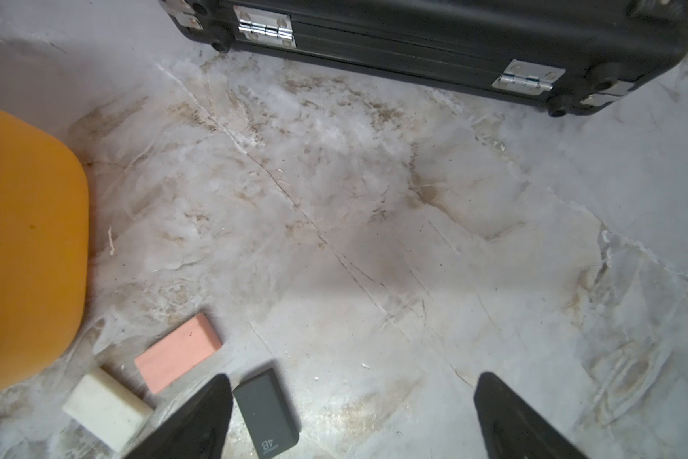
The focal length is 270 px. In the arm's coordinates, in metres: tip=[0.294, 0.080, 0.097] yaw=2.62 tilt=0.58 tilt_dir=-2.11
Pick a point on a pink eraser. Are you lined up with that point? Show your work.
Pink eraser: pixel (191, 343)
Where the gripper would land: (355, 332)
Offset right in the image ≈ -0.101 m
Offset up in the image ≈ -0.005 m
Image right, in the arm's axes = (cos(yaw), sin(yaw)) = (cos(2.62), sin(2.62)) = (-0.867, 0.498)
Image up, in the arm's axes = (-sin(yaw), cos(yaw)) = (-0.498, -0.867)
Move = offset right · image right + offset up · image up = -0.101 · (-0.867, 0.498) + (-0.005) · (-0.498, -0.867) = (0.090, -0.046) m
New position = tip + move = (0.294, 0.080) + (0.090, -0.046) = (0.384, 0.034) m
Length of the move = √(0.090² + (-0.046)²) = 0.101 m
Lined up (within 0.02 m)? 0.101 ≥ 0.02, so no
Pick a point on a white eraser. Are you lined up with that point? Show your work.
White eraser: pixel (104, 406)
Where the gripper would land: (355, 332)
Offset right in the image ≈ -0.150 m
Offset up in the image ≈ -0.039 m
Image right, in the arm's axes = (cos(yaw), sin(yaw)) = (cos(2.62), sin(2.62)) = (-0.867, 0.498)
Image up, in the arm's axes = (-sin(yaw), cos(yaw)) = (-0.498, -0.867)
Move = offset right · image right + offset up · image up = -0.150 · (-0.867, 0.498) + (-0.039) · (-0.498, -0.867) = (0.149, -0.041) m
New position = tip + move = (0.294, 0.080) + (0.149, -0.041) = (0.443, 0.039) m
Length of the move = √(0.149² + (-0.041)²) = 0.155 m
Lined up (within 0.02 m)? 0.155 ≥ 0.02, so no
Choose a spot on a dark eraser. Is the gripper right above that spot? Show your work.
Dark eraser: pixel (270, 422)
Where the gripper would land: (355, 332)
Offset right in the image ≈ -0.051 m
Offset up in the image ≈ -0.049 m
Image right, in the arm's axes = (cos(yaw), sin(yaw)) = (cos(2.62), sin(2.62)) = (-0.867, 0.498)
Image up, in the arm's axes = (-sin(yaw), cos(yaw)) = (-0.498, -0.867)
Move = offset right · image right + offset up · image up = -0.051 · (-0.867, 0.498) + (-0.049) · (-0.498, -0.867) = (0.069, 0.017) m
New position = tip + move = (0.294, 0.080) + (0.069, 0.017) = (0.363, 0.097) m
Length of the move = √(0.069² + 0.017²) = 0.071 m
Lined up (within 0.02 m)? 0.071 ≥ 0.02, so no
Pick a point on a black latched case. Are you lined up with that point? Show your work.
Black latched case: pixel (562, 56)
Where the gripper would land: (355, 332)
Offset right in the image ≈ 0.112 m
Offset up in the image ≈ 0.148 m
Image right, in the arm's axes = (cos(yaw), sin(yaw)) = (cos(2.62), sin(2.62)) = (-0.867, 0.498)
Image up, in the arm's axes = (-sin(yaw), cos(yaw)) = (-0.498, -0.867)
Move = offset right · image right + offset up · image up = 0.112 · (-0.867, 0.498) + 0.148 · (-0.498, -0.867) = (-0.171, -0.073) m
New position = tip + move = (0.294, 0.080) + (-0.171, -0.073) = (0.123, 0.007) m
Length of the move = √((-0.171)² + (-0.073)²) = 0.186 m
Lined up (within 0.02 m)? 0.186 ≥ 0.02, so no
